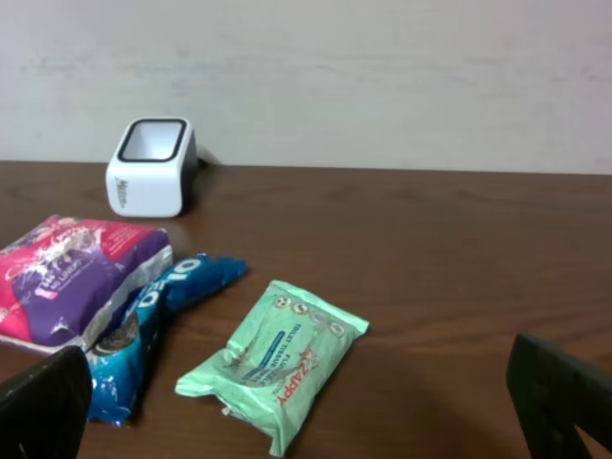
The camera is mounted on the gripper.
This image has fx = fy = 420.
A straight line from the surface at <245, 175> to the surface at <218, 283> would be ten inches long.
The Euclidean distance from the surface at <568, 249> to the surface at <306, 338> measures twelve inches.
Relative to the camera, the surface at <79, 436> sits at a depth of three inches.
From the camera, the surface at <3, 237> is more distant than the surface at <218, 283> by three inches.
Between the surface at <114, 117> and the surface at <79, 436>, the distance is twenty-four inches.
